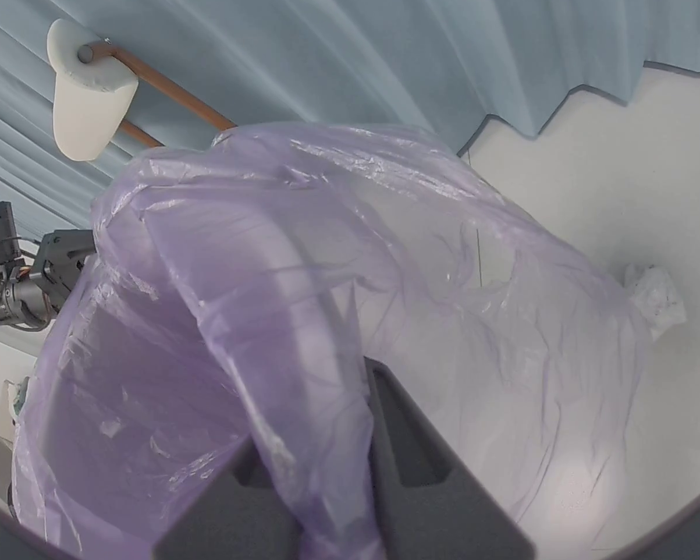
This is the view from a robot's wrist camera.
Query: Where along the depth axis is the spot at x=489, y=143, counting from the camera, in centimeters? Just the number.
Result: 59.2
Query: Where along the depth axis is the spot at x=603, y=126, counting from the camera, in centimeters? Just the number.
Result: 43.8
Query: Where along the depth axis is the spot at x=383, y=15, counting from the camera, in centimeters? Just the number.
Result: 34.7
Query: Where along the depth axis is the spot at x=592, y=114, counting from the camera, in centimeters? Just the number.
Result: 45.6
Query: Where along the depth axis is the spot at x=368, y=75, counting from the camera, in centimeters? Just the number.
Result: 49.2
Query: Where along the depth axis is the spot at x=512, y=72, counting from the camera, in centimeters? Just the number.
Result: 39.4
